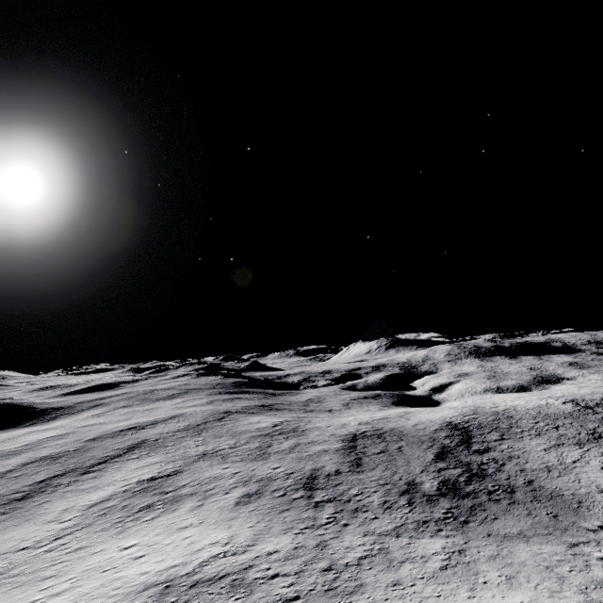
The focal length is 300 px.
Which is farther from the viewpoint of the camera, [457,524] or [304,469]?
[304,469]

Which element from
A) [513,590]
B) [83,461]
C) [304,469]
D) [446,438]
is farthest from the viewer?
[83,461]

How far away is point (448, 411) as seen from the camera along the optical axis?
68375 mm

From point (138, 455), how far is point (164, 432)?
12698 millimetres

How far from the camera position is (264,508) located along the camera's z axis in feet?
103

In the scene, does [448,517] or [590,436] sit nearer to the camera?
[448,517]

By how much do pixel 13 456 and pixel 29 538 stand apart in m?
45.5

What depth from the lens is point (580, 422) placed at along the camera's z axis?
50812mm

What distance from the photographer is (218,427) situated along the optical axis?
67.8 metres

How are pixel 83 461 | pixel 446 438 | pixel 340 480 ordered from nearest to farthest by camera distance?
pixel 340 480
pixel 446 438
pixel 83 461

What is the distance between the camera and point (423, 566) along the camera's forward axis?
70.1 ft

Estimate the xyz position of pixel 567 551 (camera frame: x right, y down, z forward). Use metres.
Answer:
(20.61, 19.37, 23.34)

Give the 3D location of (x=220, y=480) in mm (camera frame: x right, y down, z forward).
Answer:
(-10721, 23762, 40125)

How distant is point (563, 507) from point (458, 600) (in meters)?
20.2

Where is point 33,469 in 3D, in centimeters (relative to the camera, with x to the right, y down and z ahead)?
(-4823, 3026, 5425)

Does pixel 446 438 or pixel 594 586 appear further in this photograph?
pixel 446 438

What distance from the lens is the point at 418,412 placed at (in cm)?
7362

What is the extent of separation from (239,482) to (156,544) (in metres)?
13.3

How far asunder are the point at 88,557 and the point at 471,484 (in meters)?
38.8

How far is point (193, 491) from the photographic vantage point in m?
37.6

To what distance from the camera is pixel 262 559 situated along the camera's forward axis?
73.1 ft

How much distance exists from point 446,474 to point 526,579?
1780cm

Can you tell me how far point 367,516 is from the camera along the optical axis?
29047mm
